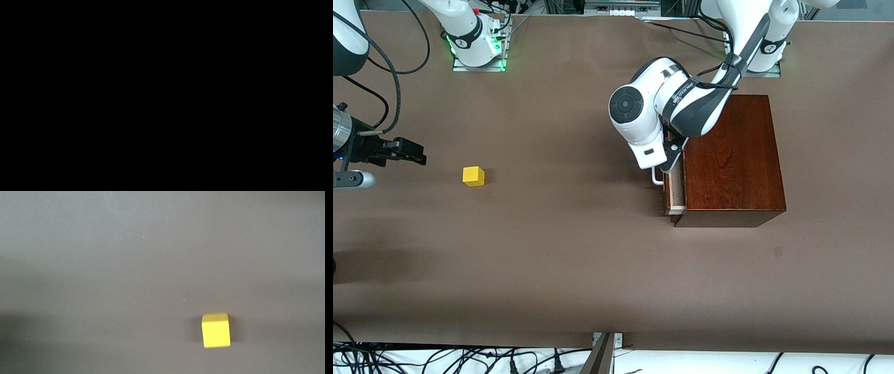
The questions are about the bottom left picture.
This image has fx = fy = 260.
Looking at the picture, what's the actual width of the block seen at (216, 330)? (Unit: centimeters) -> about 5.2 cm
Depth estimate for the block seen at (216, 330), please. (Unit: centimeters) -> about 48.0 cm
